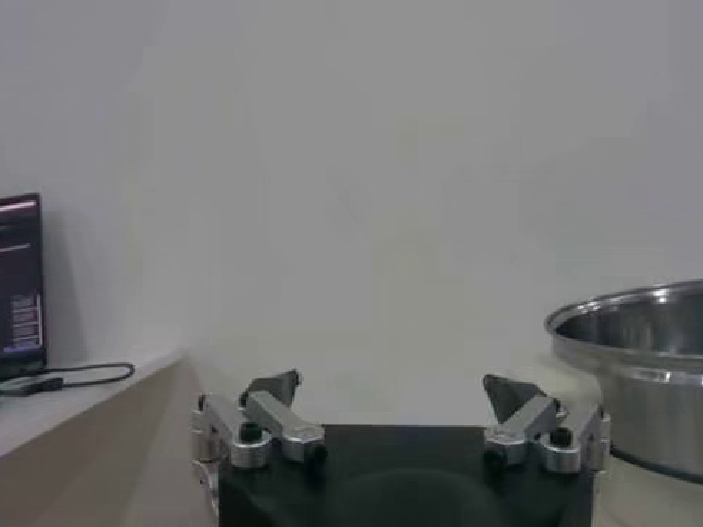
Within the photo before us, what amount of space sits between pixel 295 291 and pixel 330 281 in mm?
53

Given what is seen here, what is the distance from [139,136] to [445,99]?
1.488ft

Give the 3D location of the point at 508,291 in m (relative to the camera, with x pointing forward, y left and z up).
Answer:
(0.650, -0.221, -0.039)

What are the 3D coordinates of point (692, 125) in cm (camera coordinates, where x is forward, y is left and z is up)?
(60.5, -45.7, 18.5)

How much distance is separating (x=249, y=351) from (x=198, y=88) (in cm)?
39.4

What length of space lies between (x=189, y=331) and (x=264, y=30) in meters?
0.45

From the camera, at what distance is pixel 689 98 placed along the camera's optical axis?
60.5cm

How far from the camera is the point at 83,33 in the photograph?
0.72 m

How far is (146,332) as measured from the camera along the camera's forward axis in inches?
28.32

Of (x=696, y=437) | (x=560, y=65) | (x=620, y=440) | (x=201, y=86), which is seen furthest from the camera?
(x=201, y=86)

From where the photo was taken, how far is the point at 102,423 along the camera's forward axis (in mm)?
725

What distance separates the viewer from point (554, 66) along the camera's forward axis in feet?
2.08

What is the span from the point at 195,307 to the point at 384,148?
362 mm

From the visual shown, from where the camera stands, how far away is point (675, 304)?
1.509ft

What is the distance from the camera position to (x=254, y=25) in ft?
2.26

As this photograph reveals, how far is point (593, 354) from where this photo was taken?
1.031 feet

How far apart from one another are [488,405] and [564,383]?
1.138ft

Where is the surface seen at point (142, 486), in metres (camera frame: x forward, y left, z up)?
(0.724, 0.317, -0.338)

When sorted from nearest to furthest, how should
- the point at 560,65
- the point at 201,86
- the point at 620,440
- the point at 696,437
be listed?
the point at 696,437
the point at 620,440
the point at 560,65
the point at 201,86

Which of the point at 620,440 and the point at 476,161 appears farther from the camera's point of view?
the point at 476,161

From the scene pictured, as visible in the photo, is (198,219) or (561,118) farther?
(198,219)

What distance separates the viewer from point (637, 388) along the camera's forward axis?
28.3cm

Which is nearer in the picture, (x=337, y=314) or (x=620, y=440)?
(x=620, y=440)
